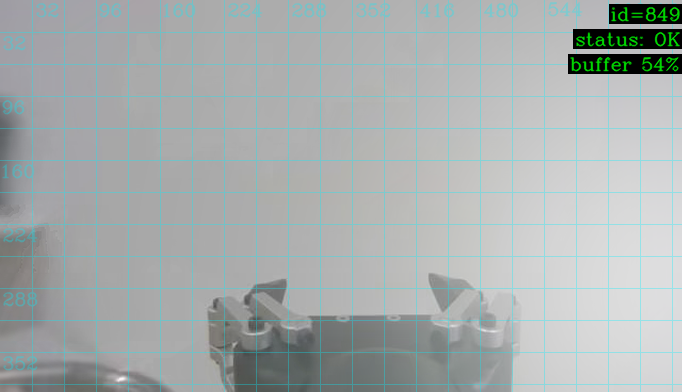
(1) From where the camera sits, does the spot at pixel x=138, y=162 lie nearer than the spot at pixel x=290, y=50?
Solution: no
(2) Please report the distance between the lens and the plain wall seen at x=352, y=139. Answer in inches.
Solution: 19
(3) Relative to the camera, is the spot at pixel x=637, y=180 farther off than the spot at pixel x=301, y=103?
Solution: no
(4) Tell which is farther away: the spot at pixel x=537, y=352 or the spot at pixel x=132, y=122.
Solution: spot at pixel x=132, y=122
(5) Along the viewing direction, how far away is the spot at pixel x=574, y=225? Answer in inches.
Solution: 15
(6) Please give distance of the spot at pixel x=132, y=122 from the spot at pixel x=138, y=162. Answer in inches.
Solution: 3
